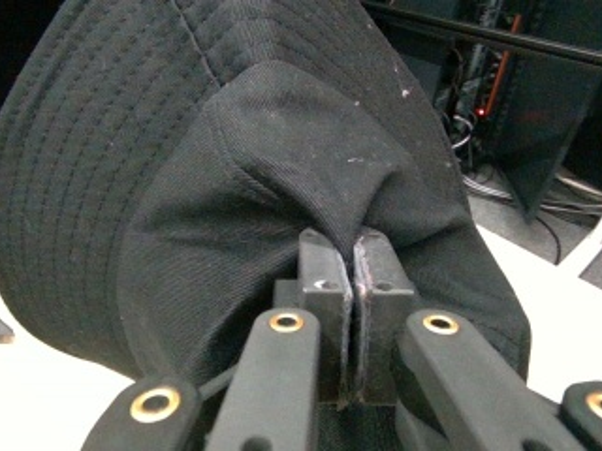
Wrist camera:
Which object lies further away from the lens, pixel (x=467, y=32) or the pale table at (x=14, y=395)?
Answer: Pixel (x=467, y=32)
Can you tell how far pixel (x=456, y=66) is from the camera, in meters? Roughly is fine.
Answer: 1.57 m
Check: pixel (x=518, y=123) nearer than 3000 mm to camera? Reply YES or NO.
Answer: YES
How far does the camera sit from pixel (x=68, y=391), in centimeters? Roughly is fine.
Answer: 37 cm
